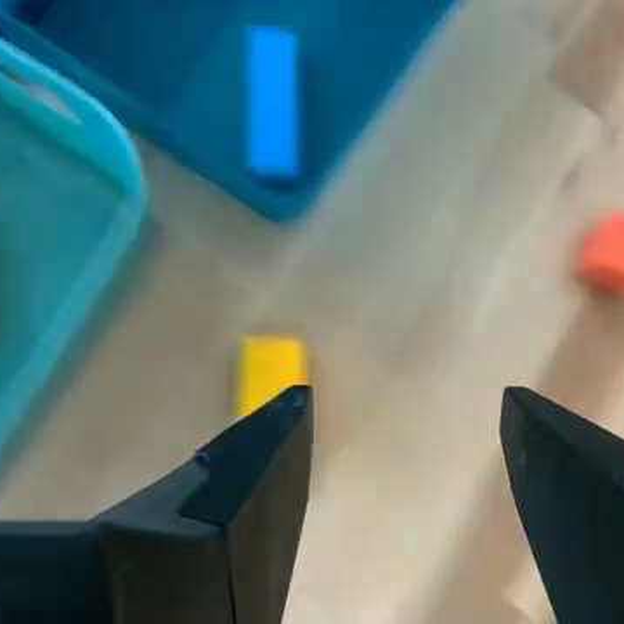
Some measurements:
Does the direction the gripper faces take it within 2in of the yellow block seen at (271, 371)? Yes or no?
no
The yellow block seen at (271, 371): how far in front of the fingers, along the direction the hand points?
139mm
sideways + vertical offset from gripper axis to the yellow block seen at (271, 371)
left: 55mm and down: 57mm
